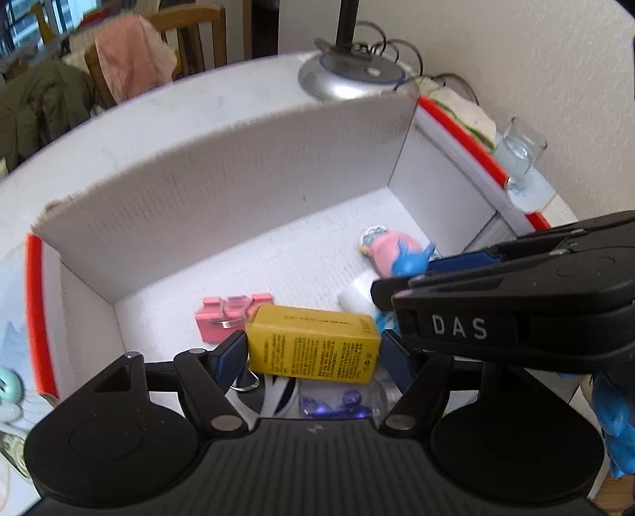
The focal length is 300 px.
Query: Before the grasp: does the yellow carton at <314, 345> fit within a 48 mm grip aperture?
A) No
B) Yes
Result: B
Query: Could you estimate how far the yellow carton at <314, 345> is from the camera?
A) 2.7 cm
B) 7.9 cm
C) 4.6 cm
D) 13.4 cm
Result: D
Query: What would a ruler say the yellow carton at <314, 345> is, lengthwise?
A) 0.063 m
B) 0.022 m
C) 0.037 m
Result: A
